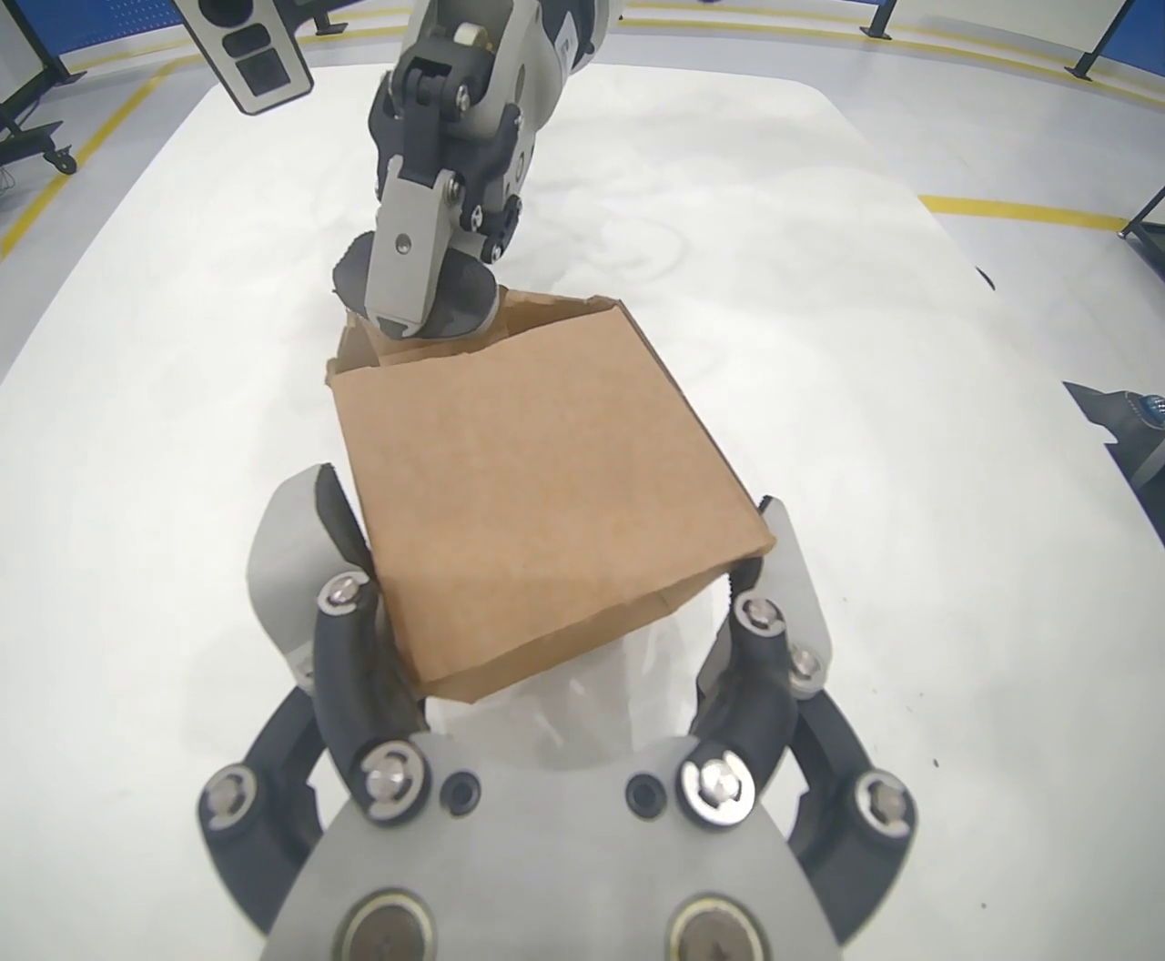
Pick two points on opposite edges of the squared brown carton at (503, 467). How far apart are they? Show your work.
True size ≈ 8.0 cm
Opposite edges: (366, 528), (679, 390)
Apparent size = √((679 − 366)² + (528 − 390)²) = 342 px
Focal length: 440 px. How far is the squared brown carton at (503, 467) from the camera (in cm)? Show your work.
Depth = focal length × true size ÷ apparent size = 440 × 8.0 ÷ 342 = 10.3 cm
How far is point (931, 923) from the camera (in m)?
0.12
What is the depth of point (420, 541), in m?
0.09
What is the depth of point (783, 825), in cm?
12.9
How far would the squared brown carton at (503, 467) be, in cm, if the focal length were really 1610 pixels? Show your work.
Depth = focal length × true size ÷ apparent size = 1610 × 8.0 ÷ 342 = 37.7 cm
